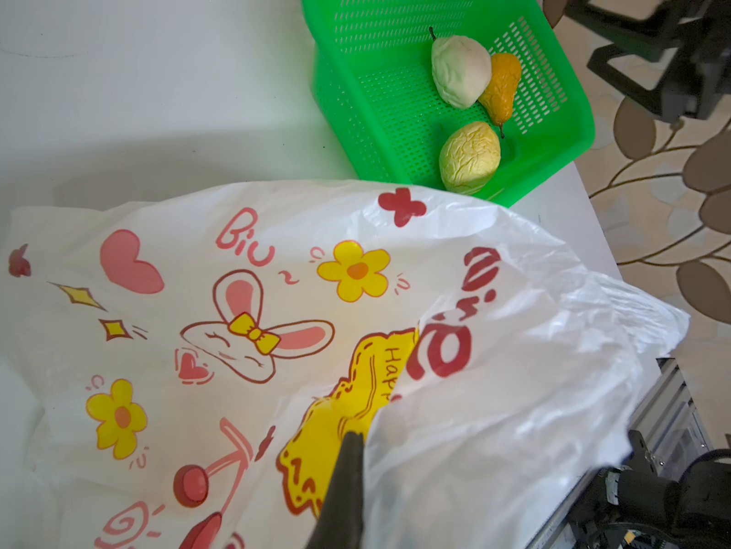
Estimate the camera's range to point (375,208). Answer in inches. Format: JSON
Answer:
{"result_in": 6.3}
Tell me how far into the scene point (727,139) sits, measured from the camera. Answer in inches. Format: JSON
Answer:
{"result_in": 17.8}
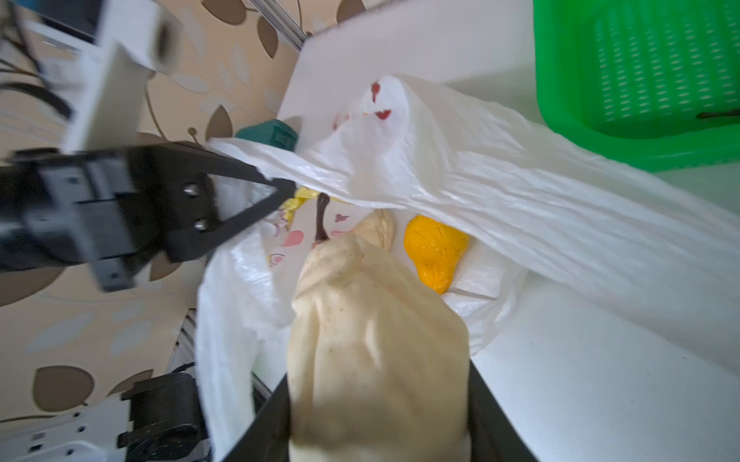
Estimate the camera's range to point (617,44). Answer in inches. Format: JSON
Answer:
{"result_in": 10.3}
Tell me how far into the scene point (180,351) sits, measured from the camera. Answer in inches. Format: JSON
Answer:
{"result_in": 23.4}
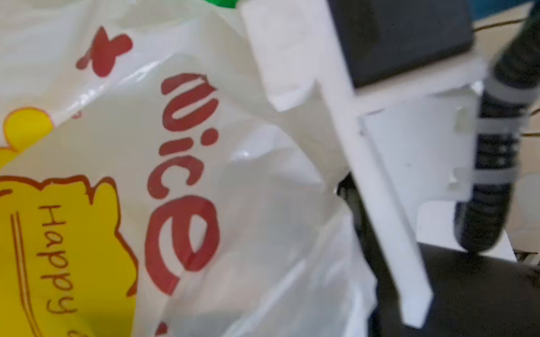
Estimate the camera's range to point (357,22). Answer in inches. Format: JSON
Answer:
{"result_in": 3.4}
Tell me how far into the scene point (189,290) sits, measured from the camera. Answer in inches. Format: JSON
Answer:
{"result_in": 3.8}
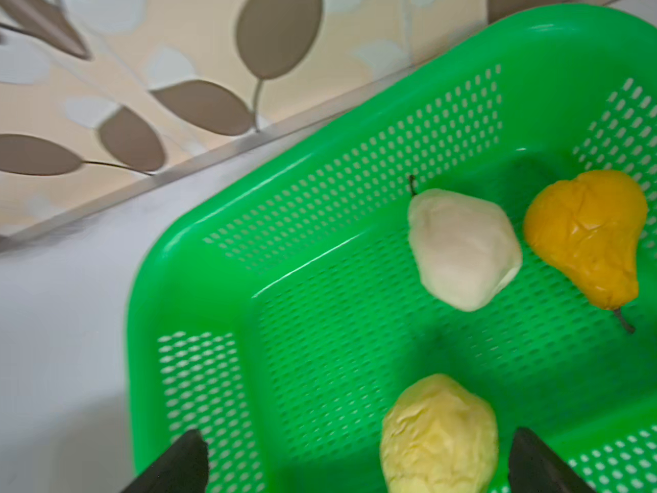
Estimate the camera's range to point (594,196). Answer in inches. Format: JSON
Answer:
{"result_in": 7.6}
Tell me how far into the scene point (540,385) sits, measured from the camera. Answer in inches. Format: JSON
Answer:
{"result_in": 8.9}
